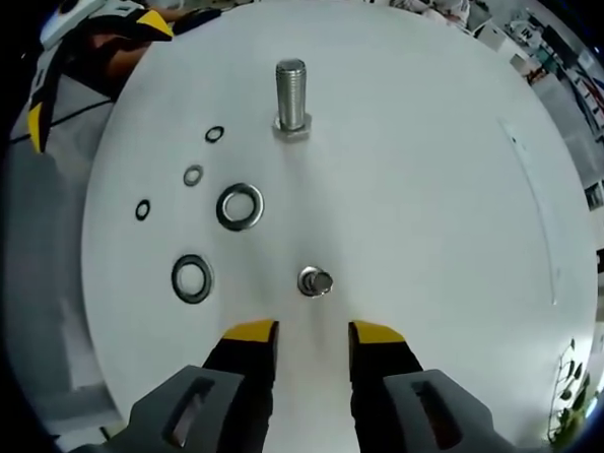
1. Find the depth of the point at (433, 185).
156 millimetres
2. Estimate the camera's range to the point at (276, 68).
106 millimetres
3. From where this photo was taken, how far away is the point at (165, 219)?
146 millimetres
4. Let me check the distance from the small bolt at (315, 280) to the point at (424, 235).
90 millimetres
